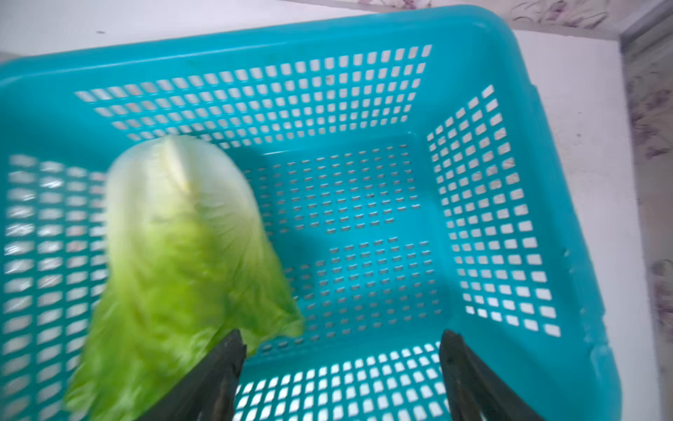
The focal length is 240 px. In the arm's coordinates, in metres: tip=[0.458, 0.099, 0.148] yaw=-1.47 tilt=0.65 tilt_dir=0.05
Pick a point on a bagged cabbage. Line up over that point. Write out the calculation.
Bagged cabbage: pixel (197, 282)
Going straight down, the gripper lands at: (334, 293)
Offset right in the picture: about -0.085 m
Offset up in the picture: about 0.017 m
Picture right, in the arm's axes = (cos(yaw), sin(yaw)) = (cos(-1.47), sin(-1.47)) = (0.101, -0.995)
Picture up, in the arm's axes = (-sin(yaw), cos(yaw)) = (0.995, 0.101)
Move = offset right * picture right + offset up * picture up = -0.085 * (0.101, -0.995) + 0.017 * (0.995, 0.101) = (0.008, 0.086) m
New position = tip + move = (0.458, 0.099) + (0.008, 0.086) = (0.466, 0.185) m
Distance to move = sqrt(0.008^2 + 0.086^2) = 0.086 m
Already lined up (within 0.02 m)? 0.086 >= 0.02, so no
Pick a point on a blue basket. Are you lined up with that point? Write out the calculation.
Blue basket: pixel (377, 119)
Going straight down, the gripper lands at: (334, 293)
Offset right in the picture: about 0.039 m
Offset up in the picture: about 0.156 m
Picture right, in the arm's axes = (cos(yaw), sin(yaw)) = (cos(-1.47), sin(-1.47)) = (0.101, -0.995)
Picture up, in the arm's axes = (-sin(yaw), cos(yaw)) = (0.995, 0.101)
Move = offset right * picture right + offset up * picture up = 0.039 * (0.101, -0.995) + 0.156 * (0.995, 0.101) = (0.159, -0.023) m
New position = tip + move = (0.458, 0.099) + (0.159, -0.023) = (0.617, 0.076) m
Distance to move = sqrt(0.159^2 + (-0.023)^2) = 0.161 m
Lined up (within 0.02 m)? 0.161 >= 0.02, so no
